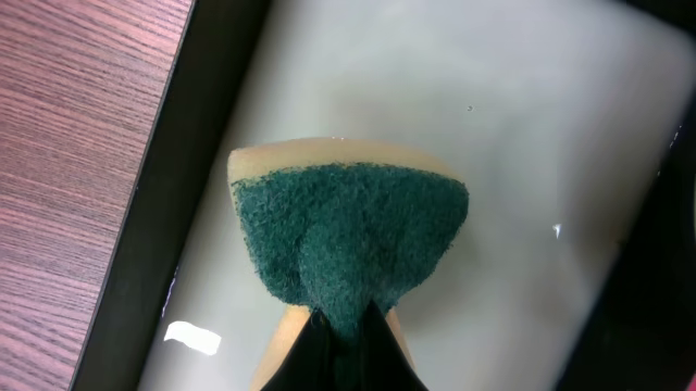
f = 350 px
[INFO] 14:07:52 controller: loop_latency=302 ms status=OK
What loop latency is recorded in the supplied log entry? The recorded loop latency is 302 ms.
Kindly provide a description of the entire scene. A black gripper holds a sponge with a dark green scouring layer and a cream-coloured layer, pinching it so that it fans outward. Beneath it is a pale, glossy surface with a black border, which shows a few bright reflections. A reddish-brown surface with a wood-grain pattern is visible on the left.
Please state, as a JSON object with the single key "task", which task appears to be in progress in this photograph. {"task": "holding a sponge against or just above a pale, glossy surface, possibly to wipe it"}
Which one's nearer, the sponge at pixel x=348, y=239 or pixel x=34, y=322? The sponge at pixel x=348, y=239.
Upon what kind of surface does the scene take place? The scene takes place on a pale, glossy surface with a black border, beside a reddish-brown wood-grain surface.
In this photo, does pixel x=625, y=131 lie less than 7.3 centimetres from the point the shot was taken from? No.
